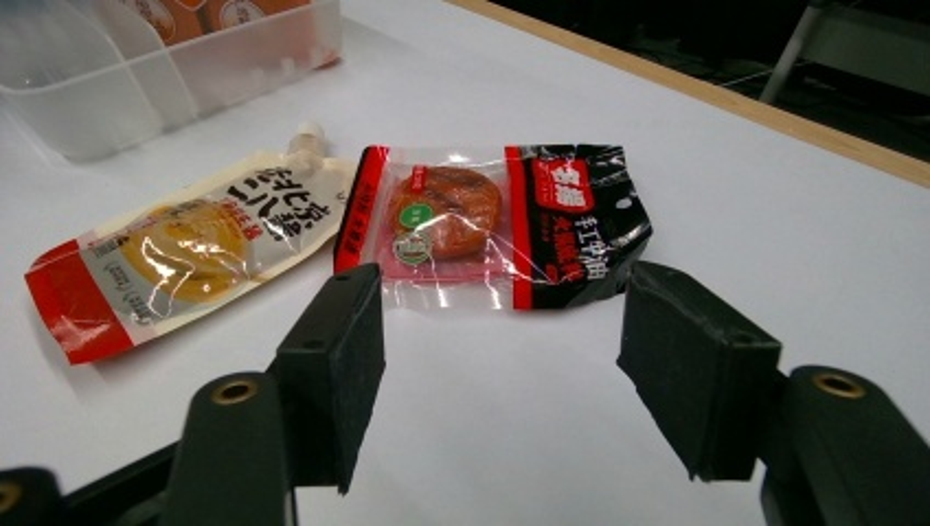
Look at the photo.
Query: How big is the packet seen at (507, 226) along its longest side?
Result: 0.149 metres
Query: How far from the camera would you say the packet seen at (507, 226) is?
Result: 0.236 metres
